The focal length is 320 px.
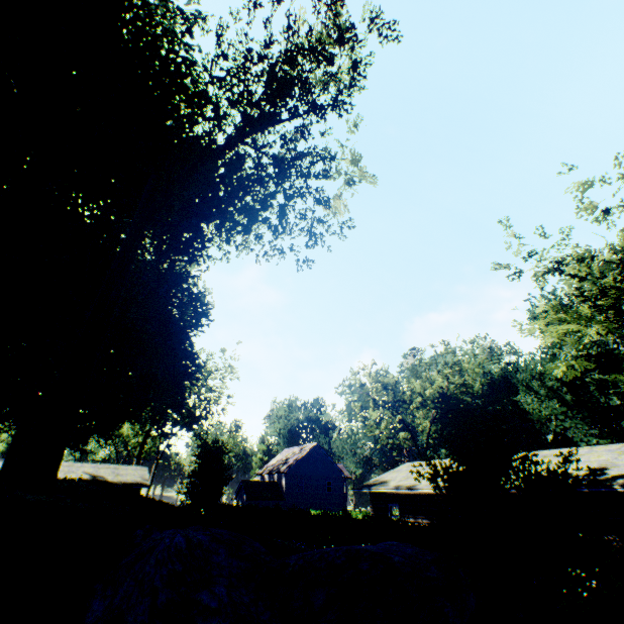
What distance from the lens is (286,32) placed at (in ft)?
39.4

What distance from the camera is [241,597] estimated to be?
488 cm

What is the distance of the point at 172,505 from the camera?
329 inches

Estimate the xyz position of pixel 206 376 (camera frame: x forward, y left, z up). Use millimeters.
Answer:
(50419, 16591, -10034)

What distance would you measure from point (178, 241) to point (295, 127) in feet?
37.5

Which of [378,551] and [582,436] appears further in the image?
[582,436]

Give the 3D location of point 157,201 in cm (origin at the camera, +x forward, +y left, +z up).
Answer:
(1147, 555, 395)

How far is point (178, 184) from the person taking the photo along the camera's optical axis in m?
12.1

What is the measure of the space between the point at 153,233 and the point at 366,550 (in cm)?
1822

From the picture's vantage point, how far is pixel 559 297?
6302cm

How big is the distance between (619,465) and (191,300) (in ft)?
95.3

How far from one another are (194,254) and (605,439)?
6187 centimetres

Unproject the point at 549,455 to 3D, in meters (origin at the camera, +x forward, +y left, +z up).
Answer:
(19.26, -14.04, -8.51)

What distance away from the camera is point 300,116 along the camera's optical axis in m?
13.8

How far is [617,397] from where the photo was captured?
142 feet

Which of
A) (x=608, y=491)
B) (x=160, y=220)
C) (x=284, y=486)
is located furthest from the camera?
(x=284, y=486)

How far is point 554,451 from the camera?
19.8 meters

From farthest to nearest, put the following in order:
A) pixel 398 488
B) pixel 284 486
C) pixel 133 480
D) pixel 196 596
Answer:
pixel 284 486 > pixel 133 480 > pixel 398 488 > pixel 196 596

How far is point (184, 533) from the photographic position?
198 inches

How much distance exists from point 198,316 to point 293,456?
105ft

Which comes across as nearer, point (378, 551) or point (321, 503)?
point (378, 551)

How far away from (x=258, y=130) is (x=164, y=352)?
20451 millimetres

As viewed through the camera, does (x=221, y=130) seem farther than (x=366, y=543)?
No
